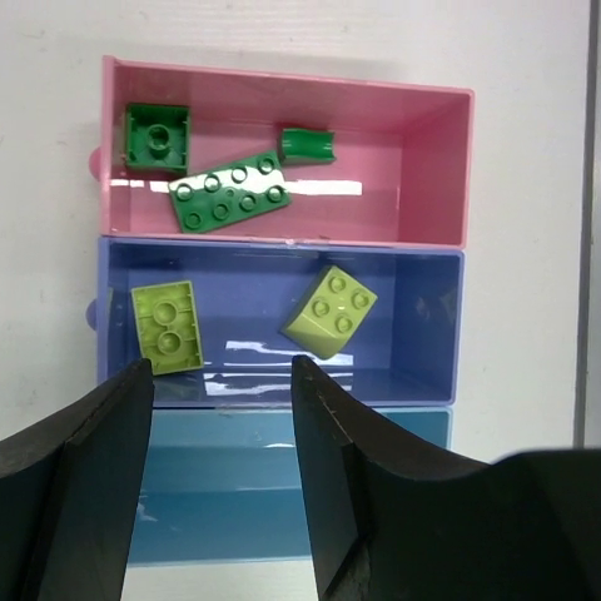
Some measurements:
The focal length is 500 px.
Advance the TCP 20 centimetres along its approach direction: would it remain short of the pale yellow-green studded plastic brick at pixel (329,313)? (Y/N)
N
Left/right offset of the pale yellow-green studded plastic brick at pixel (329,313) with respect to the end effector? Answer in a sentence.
The side offset from the fingertips to the pale yellow-green studded plastic brick at pixel (329,313) works out to 5.6 centimetres to the right.
